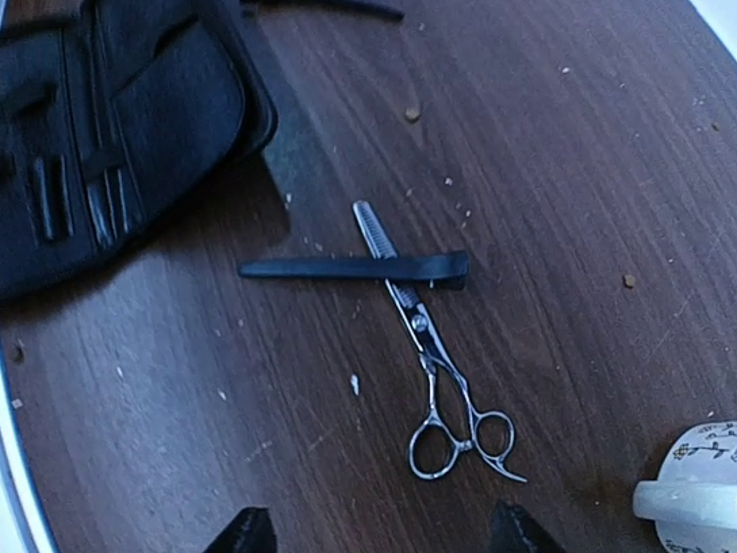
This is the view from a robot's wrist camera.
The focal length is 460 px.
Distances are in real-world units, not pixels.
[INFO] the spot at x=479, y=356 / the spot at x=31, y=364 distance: 0.239 meters.
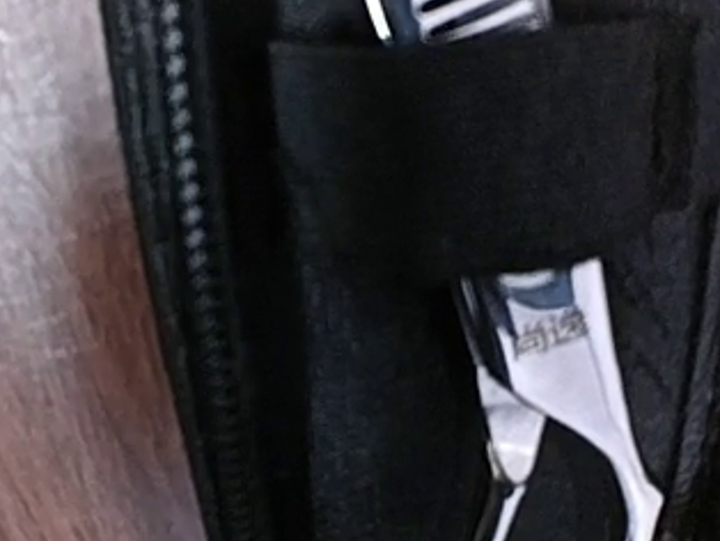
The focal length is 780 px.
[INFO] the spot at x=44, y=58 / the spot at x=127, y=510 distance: 0.054 meters.
